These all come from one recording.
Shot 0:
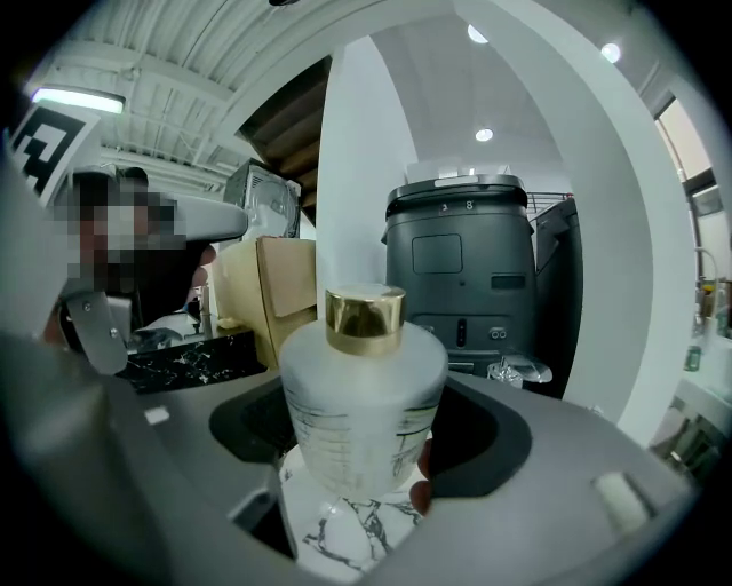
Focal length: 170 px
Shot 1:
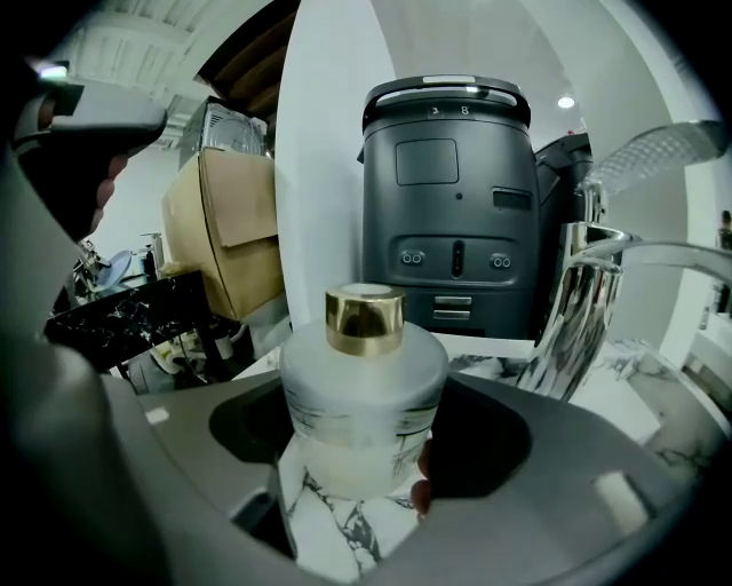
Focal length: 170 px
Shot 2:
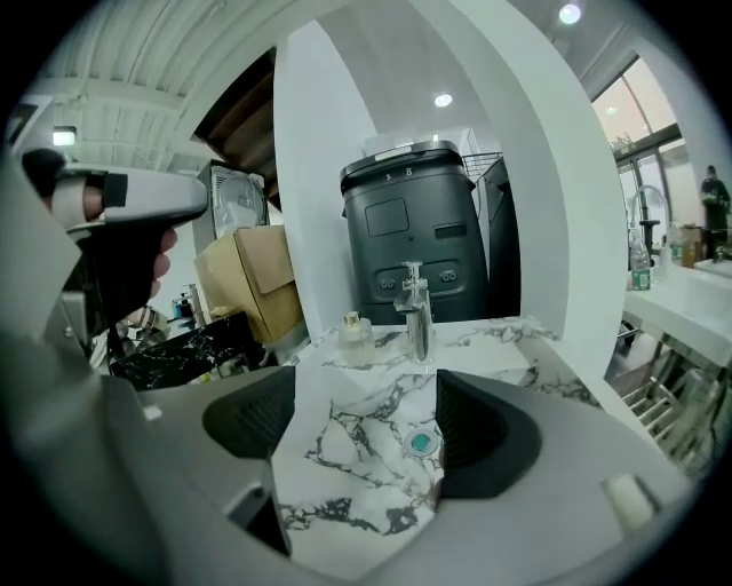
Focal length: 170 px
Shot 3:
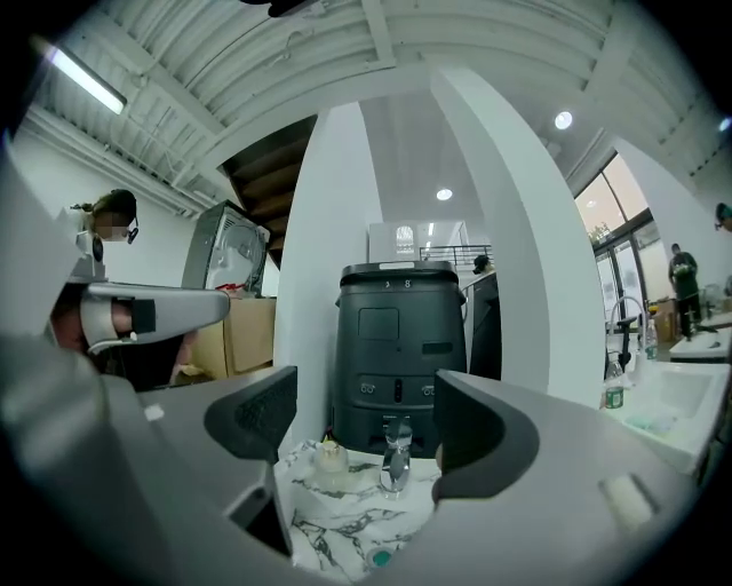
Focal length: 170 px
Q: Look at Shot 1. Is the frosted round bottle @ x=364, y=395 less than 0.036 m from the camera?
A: no
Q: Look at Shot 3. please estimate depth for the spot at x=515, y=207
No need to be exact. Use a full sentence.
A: The spot at x=515, y=207 is at a depth of 0.35 m.
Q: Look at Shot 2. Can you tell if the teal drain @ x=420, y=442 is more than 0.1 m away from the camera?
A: yes
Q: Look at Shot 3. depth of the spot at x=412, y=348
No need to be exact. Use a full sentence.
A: Relative to the camera, the spot at x=412, y=348 sits at a depth of 0.61 m.
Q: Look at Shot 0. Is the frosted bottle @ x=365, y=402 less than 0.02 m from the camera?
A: no
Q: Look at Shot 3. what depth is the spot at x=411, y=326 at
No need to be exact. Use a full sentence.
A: Measured from the camera, the spot at x=411, y=326 is 0.63 m away.
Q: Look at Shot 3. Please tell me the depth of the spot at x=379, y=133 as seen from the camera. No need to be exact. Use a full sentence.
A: The spot at x=379, y=133 appears at a camera distance of 3.38 m.
